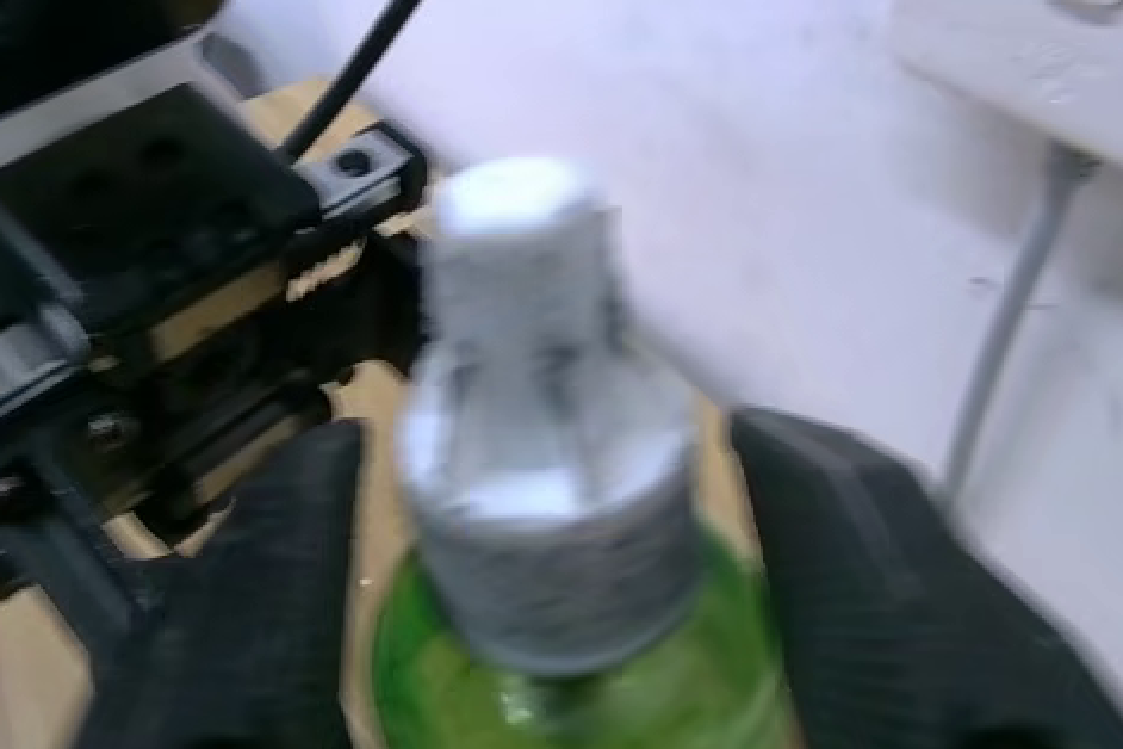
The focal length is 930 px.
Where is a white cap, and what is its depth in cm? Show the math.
Pixel: (547, 432)
Opposite edges: (400, 428), (690, 405)
Size in the image = sqrt((690 - 400)**2 + (428 - 405)**2) = 291 px
Actual size ~ 2.9 cm
Distance = focal length * actual size / size in the image = 930 * 2.9 / 291 = 9.3 cm
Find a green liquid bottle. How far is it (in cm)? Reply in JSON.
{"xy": [578, 692], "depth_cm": 9.7}
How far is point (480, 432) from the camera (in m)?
0.09
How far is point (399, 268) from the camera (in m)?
0.15
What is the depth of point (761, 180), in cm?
34.4
